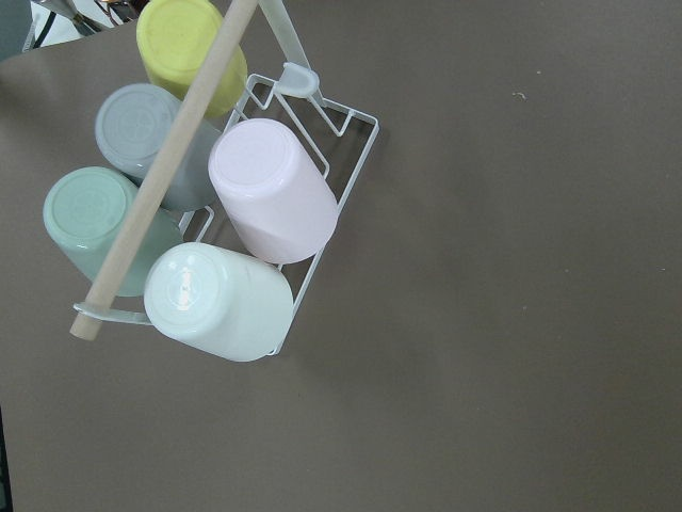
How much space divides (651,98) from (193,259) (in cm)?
40.1

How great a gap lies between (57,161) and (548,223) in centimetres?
47.0

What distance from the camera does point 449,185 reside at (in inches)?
17.16

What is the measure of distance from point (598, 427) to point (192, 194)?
1.170 ft

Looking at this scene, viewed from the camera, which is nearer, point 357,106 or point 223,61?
point 223,61

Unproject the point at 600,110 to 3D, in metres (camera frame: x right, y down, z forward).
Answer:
(0.224, -0.128, 0.427)

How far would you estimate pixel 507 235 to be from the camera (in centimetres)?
42.2

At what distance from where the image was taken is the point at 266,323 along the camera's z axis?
32.1 centimetres

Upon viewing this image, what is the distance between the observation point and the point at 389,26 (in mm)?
469

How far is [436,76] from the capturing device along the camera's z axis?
454mm

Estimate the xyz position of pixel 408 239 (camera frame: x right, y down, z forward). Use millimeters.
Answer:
(59, -17, 433)

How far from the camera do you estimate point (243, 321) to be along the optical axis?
0.978ft

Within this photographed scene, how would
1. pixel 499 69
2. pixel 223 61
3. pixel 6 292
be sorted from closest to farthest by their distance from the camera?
pixel 223 61 → pixel 499 69 → pixel 6 292

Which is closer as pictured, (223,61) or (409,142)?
(223,61)

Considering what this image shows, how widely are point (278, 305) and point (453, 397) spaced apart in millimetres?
174

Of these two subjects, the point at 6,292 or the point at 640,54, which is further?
the point at 6,292

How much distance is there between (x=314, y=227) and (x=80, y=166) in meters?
0.294

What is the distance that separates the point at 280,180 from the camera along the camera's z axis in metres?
0.288

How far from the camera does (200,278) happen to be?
28.1 cm

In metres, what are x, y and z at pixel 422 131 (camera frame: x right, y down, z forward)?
(0.073, -0.115, 0.447)

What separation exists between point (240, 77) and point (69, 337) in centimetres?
28.9

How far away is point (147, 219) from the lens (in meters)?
0.285

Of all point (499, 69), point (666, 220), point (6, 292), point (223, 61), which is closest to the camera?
point (223, 61)
